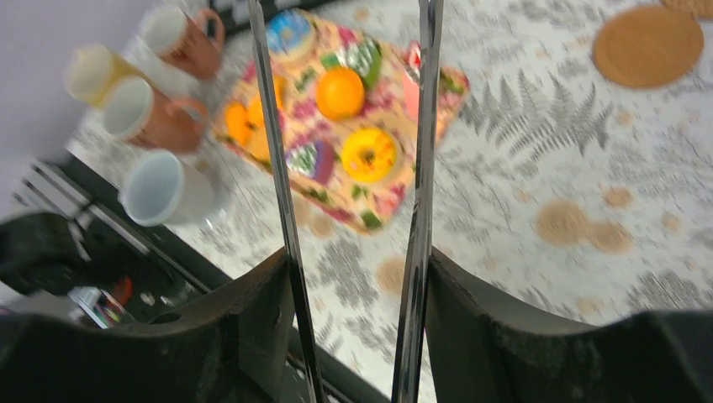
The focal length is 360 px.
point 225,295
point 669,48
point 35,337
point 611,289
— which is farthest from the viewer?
point 669,48

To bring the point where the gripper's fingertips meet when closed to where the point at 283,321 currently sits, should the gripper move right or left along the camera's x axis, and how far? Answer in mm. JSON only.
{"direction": "left", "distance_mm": 24}

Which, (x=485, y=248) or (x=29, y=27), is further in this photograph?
(x=29, y=27)

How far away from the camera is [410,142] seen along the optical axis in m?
0.414

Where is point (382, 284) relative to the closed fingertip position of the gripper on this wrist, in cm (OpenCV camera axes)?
(2.6, 6.6, 24.3)

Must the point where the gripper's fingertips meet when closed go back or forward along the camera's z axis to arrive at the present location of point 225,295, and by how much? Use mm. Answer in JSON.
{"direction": "back", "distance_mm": 58}

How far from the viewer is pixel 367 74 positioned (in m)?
0.423

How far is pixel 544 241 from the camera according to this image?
350mm

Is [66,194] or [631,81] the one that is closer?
[631,81]

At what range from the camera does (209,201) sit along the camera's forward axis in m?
0.452

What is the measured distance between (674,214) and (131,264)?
63.2 cm

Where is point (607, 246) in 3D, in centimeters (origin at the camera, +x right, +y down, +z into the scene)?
(22.8, 3.8, 33.2)

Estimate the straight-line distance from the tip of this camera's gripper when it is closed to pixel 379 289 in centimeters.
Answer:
25.4

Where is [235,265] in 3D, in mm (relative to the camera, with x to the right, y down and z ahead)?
(-157, 76, 458)

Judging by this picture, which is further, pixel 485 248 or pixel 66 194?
pixel 66 194

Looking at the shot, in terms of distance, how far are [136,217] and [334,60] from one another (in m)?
0.291

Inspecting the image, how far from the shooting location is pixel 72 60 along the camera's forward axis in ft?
2.032

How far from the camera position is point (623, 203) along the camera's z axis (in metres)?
0.335

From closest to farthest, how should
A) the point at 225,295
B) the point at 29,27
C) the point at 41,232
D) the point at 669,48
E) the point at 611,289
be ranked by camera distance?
the point at 225,295 < the point at 611,289 < the point at 669,48 < the point at 41,232 < the point at 29,27

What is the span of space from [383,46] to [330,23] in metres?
0.087

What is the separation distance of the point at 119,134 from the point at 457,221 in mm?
408

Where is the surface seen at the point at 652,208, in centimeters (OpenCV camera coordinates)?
(26.6, 0.3, 32.7)

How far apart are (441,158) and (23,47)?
0.665m

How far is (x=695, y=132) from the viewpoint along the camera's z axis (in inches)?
12.97

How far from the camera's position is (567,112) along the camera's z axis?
37.0cm

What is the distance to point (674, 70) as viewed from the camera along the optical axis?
0.342 m

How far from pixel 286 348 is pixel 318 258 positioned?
30.4cm
